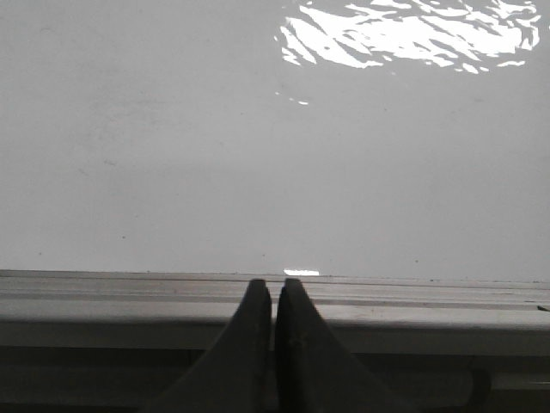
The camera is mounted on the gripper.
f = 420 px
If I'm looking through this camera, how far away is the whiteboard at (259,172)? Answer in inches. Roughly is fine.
The camera is 7 inches from the whiteboard at (259,172).

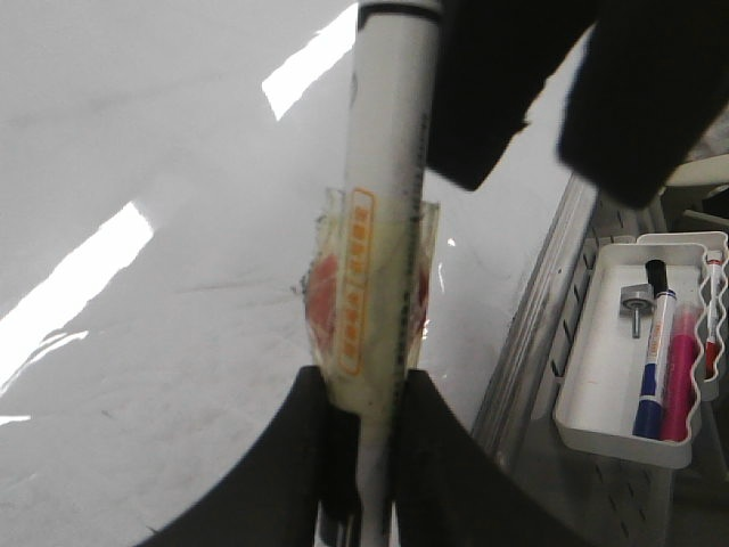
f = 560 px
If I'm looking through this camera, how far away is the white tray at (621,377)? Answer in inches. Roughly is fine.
The camera is 17 inches from the white tray at (621,377).

